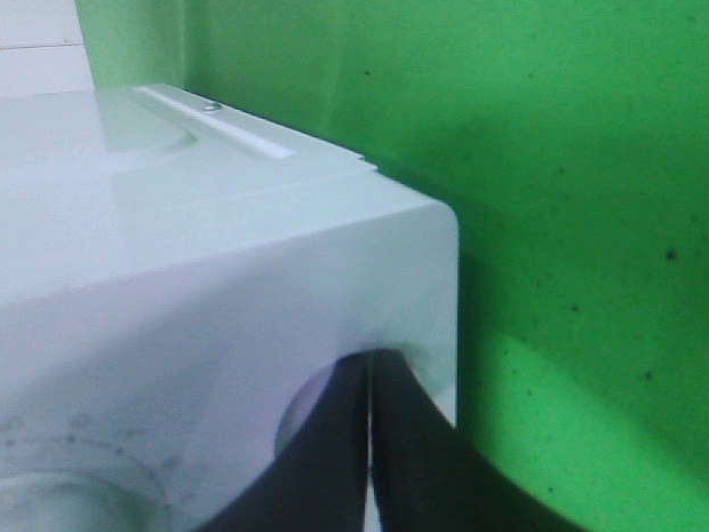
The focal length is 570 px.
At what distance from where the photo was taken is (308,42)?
0.196 meters

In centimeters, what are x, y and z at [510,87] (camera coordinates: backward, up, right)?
(-12.0, 3.8, 3.3)

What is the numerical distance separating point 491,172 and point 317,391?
0.062 metres

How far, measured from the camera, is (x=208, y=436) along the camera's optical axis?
0.105 m

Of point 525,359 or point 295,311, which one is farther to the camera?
point 525,359

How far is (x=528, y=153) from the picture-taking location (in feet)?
0.390

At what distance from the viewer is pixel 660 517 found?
111 mm

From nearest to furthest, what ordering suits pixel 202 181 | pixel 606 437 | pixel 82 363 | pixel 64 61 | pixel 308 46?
pixel 82 363 < pixel 606 437 < pixel 202 181 < pixel 308 46 < pixel 64 61

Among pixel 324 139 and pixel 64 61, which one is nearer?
pixel 324 139

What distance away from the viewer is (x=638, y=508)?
0.378 feet

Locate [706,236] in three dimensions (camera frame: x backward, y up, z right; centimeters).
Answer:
(-9.1, 0.5, 5.5)

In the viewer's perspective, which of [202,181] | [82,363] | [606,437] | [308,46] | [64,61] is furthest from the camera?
[64,61]

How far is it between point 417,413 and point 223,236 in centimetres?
4.6

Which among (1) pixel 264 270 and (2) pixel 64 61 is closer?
(1) pixel 264 270

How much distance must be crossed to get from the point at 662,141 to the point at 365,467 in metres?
0.070

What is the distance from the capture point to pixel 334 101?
0.616 feet

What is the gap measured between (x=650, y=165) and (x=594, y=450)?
0.061 metres

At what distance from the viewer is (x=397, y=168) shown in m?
0.163

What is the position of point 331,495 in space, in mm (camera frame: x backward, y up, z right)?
(-69, -27, -3)

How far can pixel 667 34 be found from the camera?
0.292 feet

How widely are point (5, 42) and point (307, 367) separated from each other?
816 mm

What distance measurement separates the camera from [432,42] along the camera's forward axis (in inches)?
5.46
